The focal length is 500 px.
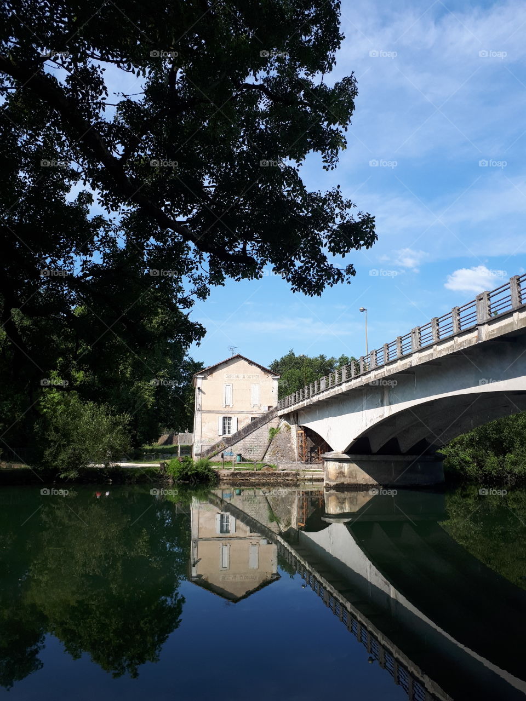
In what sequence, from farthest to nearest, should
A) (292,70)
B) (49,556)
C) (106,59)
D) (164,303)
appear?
1. (49,556)
2. (164,303)
3. (292,70)
4. (106,59)

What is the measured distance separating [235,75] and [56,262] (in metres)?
4.46

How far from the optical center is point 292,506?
22297 millimetres

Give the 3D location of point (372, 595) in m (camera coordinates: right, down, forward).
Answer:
(2.13, 4.76, 9.70)

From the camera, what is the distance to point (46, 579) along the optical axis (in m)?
10.4

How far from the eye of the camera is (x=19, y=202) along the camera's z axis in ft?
27.3

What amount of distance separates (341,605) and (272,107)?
882 cm

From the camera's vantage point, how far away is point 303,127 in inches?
320

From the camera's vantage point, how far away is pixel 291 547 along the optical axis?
45.4 ft

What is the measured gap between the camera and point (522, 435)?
94.5 ft

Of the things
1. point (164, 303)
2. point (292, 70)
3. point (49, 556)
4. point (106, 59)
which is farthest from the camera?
point (49, 556)

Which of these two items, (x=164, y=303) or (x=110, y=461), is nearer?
(x=164, y=303)

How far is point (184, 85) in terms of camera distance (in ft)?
24.8

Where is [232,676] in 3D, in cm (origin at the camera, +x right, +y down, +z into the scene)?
(-38, 404, 617)

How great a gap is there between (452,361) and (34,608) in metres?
13.5

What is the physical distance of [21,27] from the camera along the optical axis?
19.0 feet

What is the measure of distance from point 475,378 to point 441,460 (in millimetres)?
14854

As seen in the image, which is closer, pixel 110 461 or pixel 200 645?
pixel 200 645

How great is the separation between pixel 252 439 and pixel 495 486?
16.7m

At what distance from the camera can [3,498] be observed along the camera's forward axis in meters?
23.2

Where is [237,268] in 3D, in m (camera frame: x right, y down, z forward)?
(-0.45, -1.47, 8.88)

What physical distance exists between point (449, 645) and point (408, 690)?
158cm

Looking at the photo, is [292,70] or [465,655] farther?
[292,70]
